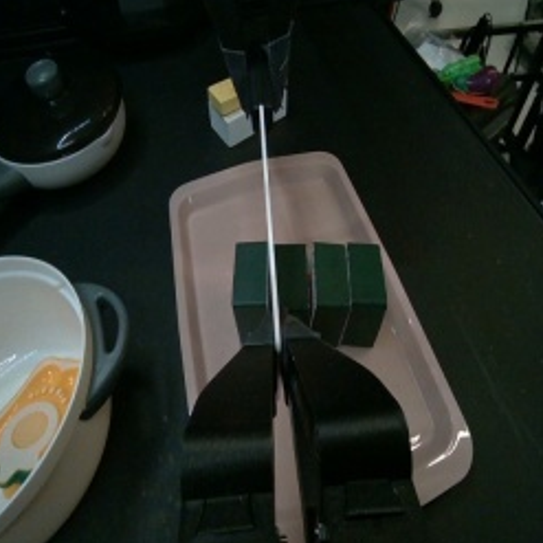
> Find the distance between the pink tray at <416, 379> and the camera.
The pink tray at <416, 379> sits 23.1 centimetres from the camera.
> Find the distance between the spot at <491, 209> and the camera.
The spot at <491, 209> sits 30.8 centimetres from the camera.
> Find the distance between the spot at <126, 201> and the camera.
The spot at <126, 201> sits 31.9 centimetres from the camera.
